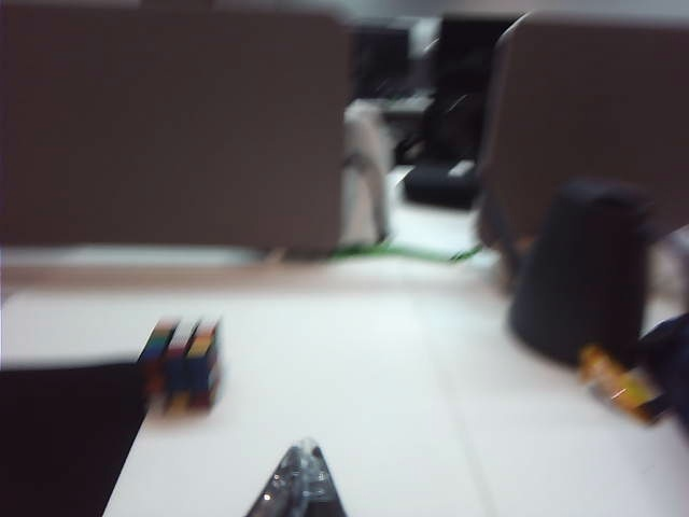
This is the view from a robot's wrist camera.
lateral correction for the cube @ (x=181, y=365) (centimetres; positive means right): -14.1
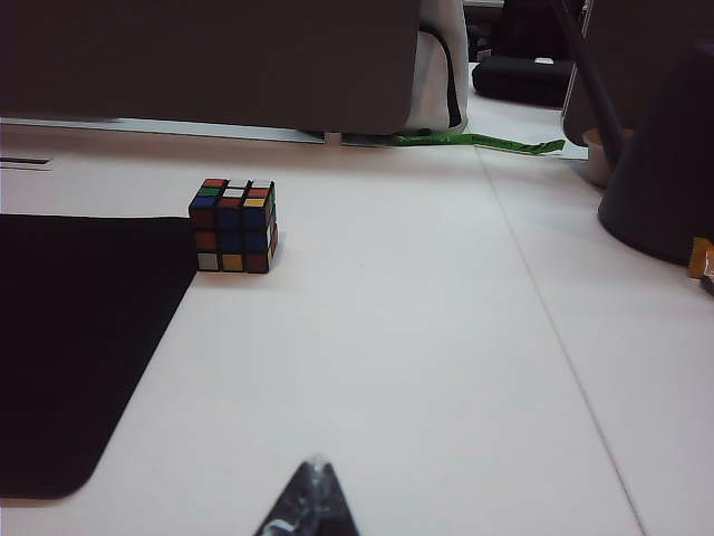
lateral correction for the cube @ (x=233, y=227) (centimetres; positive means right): -9.7
